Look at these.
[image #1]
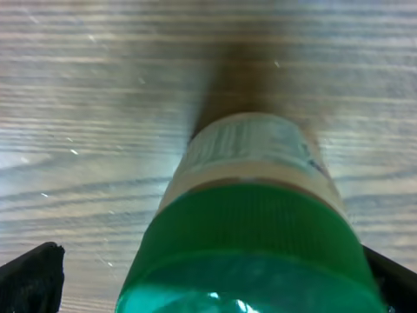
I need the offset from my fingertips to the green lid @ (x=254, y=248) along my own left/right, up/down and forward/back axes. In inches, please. 0.4 in right, 1.2 in up, 1.1 in back
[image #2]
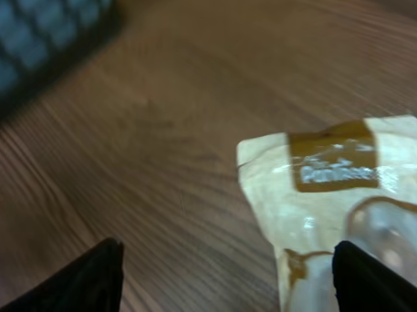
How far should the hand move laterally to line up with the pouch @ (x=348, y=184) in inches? 3.5 in right
